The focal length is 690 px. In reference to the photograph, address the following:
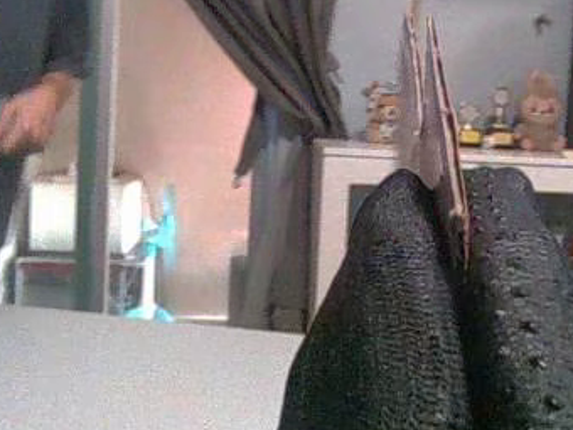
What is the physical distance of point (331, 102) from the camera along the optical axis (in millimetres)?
1656

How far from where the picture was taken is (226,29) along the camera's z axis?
1573 millimetres

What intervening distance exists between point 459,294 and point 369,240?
0.037ft

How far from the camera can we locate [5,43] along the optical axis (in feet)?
3.499

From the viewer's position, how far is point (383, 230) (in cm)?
7.6

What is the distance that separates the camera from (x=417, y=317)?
6.4cm

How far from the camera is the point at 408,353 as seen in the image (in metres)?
0.061

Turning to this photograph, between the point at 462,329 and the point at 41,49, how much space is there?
1.156 metres

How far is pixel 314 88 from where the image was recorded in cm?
164.3

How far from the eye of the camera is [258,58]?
5.246ft

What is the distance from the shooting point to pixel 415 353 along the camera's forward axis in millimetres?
61

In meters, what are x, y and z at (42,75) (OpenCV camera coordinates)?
(-0.388, -0.227, 1.141)

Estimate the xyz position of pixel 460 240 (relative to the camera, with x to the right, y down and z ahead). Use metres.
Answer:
(0.020, 0.003, 0.075)

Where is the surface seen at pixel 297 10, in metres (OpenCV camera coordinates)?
(0.024, -0.479, 1.581)
